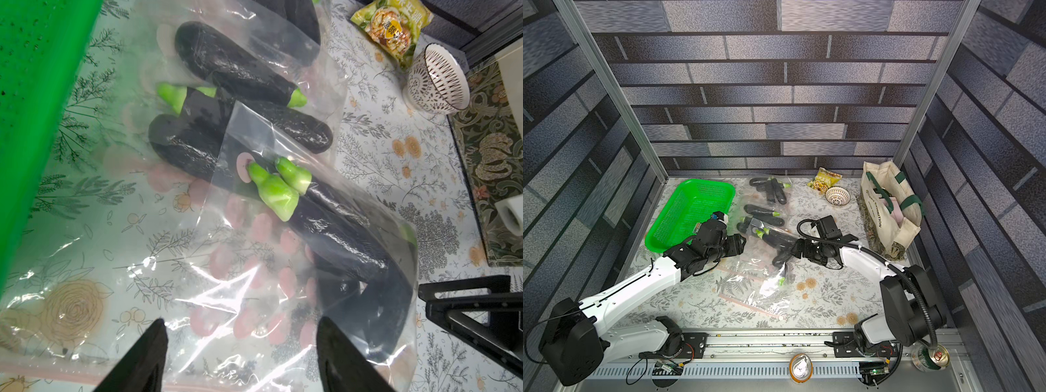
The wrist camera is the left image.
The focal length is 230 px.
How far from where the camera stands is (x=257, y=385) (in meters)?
0.216

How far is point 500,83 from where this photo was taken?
0.436 meters

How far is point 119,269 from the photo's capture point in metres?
0.184

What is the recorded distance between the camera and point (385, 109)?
411 mm

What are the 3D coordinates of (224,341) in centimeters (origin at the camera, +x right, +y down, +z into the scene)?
(-3.5, 12.6, 21.1)

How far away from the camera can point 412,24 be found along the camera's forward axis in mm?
414

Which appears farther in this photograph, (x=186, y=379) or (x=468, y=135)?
(x=468, y=135)

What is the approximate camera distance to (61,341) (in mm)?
156

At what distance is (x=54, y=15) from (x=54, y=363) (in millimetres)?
280

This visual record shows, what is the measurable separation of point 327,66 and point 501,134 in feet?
1.075

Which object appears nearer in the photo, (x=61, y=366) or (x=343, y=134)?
(x=61, y=366)

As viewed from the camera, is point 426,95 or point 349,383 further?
point 426,95

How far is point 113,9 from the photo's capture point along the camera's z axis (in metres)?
0.230

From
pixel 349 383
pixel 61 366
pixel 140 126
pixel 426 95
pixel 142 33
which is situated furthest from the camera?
pixel 426 95

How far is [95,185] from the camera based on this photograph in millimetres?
188

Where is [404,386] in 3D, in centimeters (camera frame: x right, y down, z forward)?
(16.9, 21.4, 29.5)

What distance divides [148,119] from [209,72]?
76 mm

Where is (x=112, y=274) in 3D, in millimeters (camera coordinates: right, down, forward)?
(-124, 61, 181)

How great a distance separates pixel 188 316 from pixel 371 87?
41.8 centimetres

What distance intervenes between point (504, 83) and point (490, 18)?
0.896 feet

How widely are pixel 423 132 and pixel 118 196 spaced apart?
1.634ft

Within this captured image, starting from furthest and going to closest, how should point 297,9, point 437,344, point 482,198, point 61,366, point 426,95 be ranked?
point 482,198
point 426,95
point 437,344
point 297,9
point 61,366

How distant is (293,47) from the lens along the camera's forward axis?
30.0 cm
